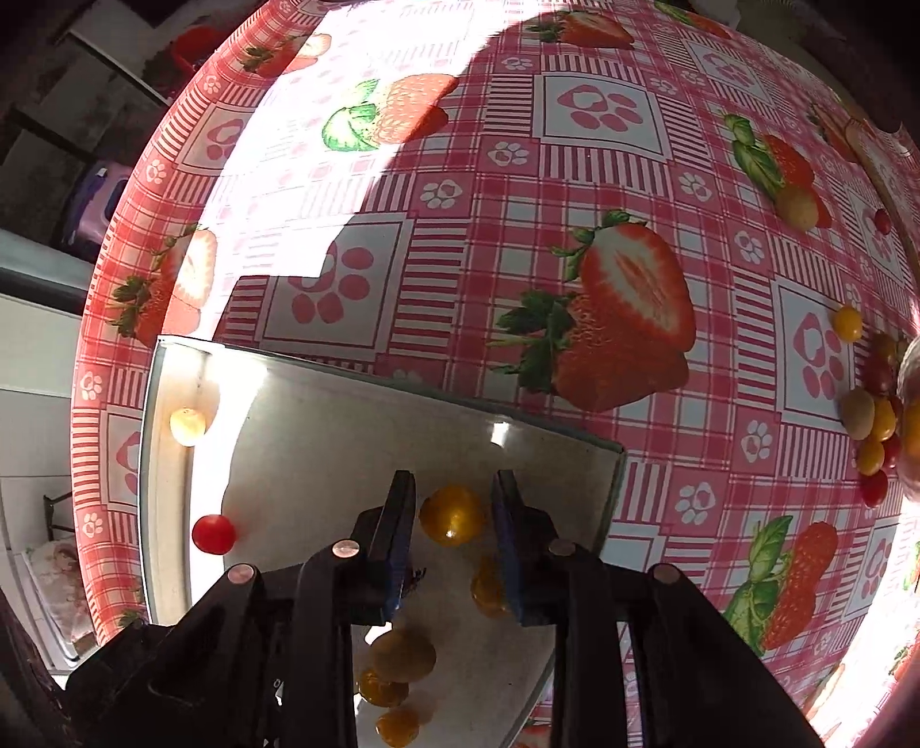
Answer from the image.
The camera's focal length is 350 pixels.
<question>is the orange-yellow tomato at (451, 515) thinner than 2 inches across
Answer yes or no.</question>
<answer>Yes</answer>
<question>depth from camera for the strawberry tablecloth at (604, 173)</question>
<answer>5.2 inches</answer>
<question>How far would I have to move to get from the strawberry tablecloth at (604, 173) to the orange-yellow tomato at (451, 515) in a straight line?</question>
<answer>6.4 inches</answer>
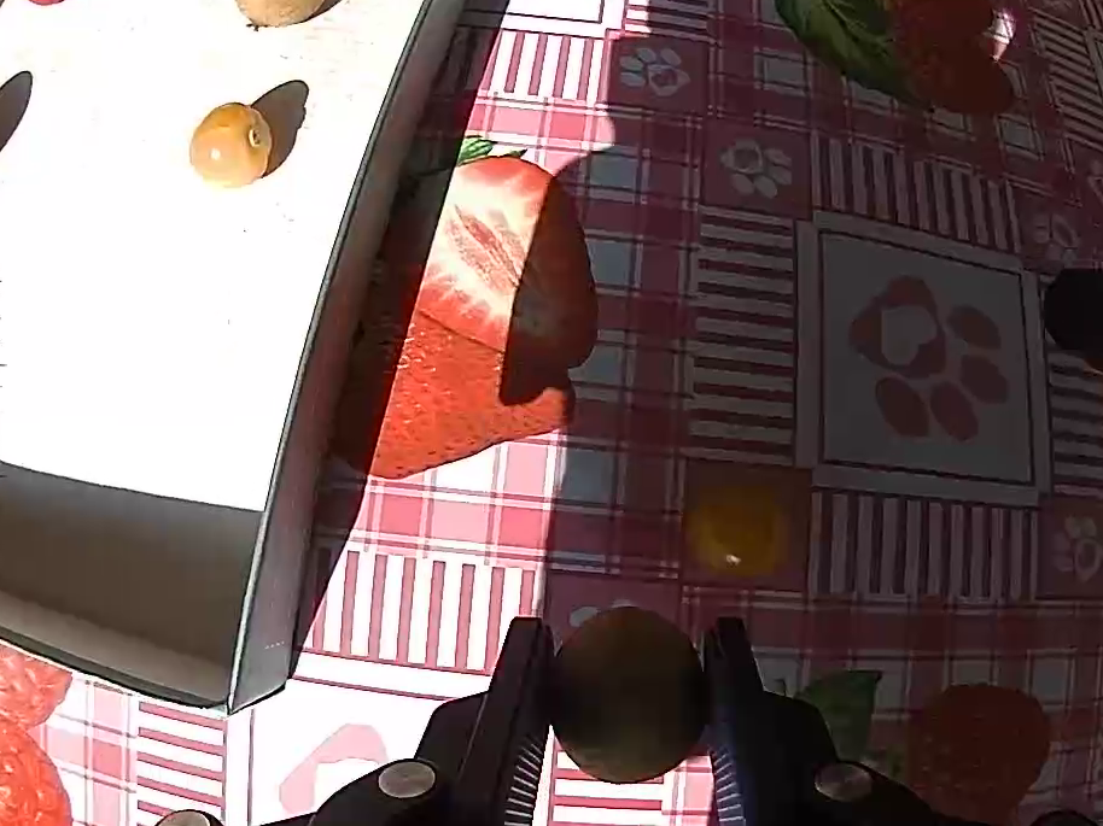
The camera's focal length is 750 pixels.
<question>is the yellow tomato at (734, 527) thinner than 2 inches across
Answer yes or no.</question>
<answer>Yes</answer>
<question>depth from camera for the round brown fruit at (626, 697)</question>
<answer>4.2 inches</answer>
<question>How far would I have to move to get from the white tray at (284, 456) to the round brown fruit at (626, 697) in a straight line?</question>
<answer>2.9 inches</answer>
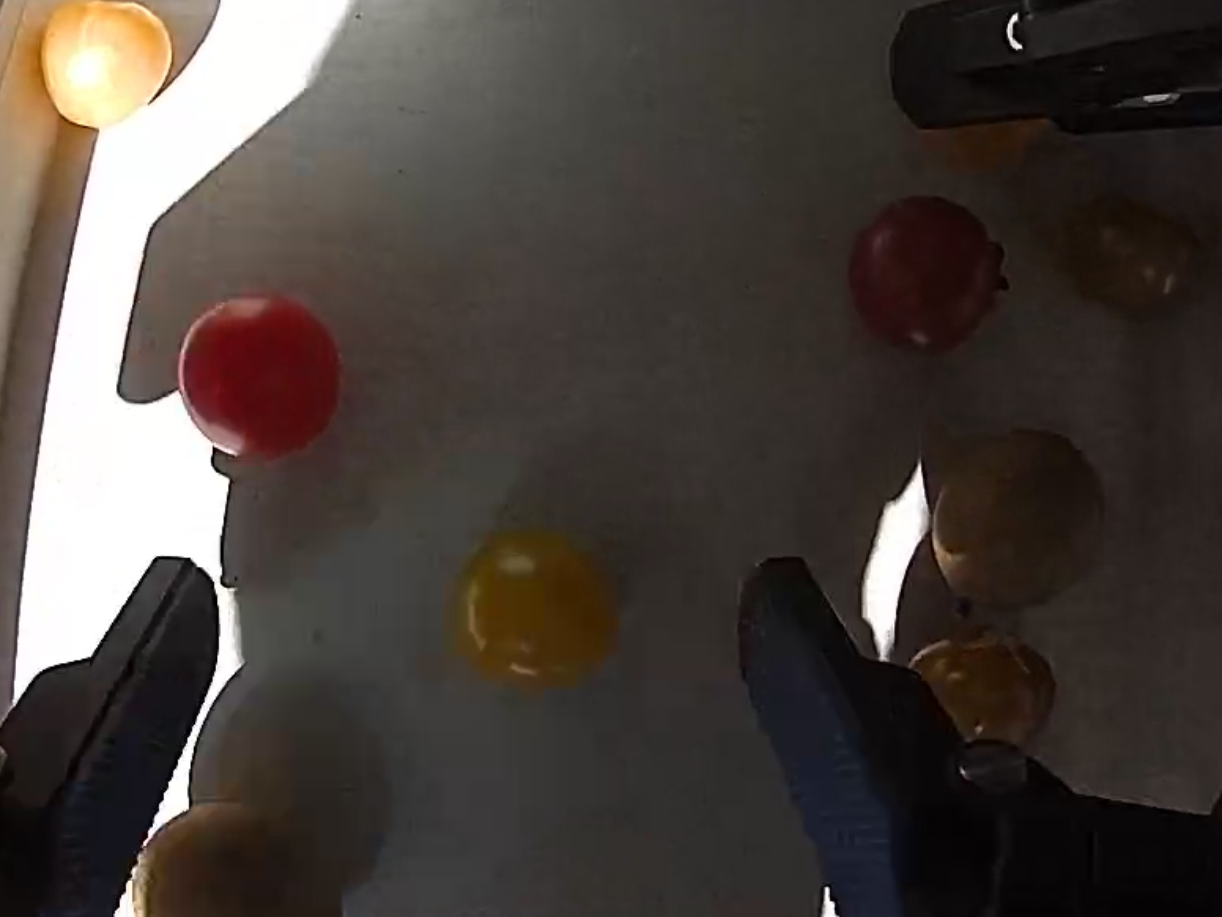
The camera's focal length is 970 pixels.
<question>is the red tomato at (259, 374) thinner than 0.4 inches across
Answer yes or no.</question>
<answer>No</answer>
<question>depth from camera for the yellow tomato at (534, 605)</question>
<answer>4.6 inches</answer>
<question>How far would I have to move to get from the yellow tomato at (534, 605) to the red tomato at (259, 374) in a straight line?</question>
<answer>1.8 inches</answer>
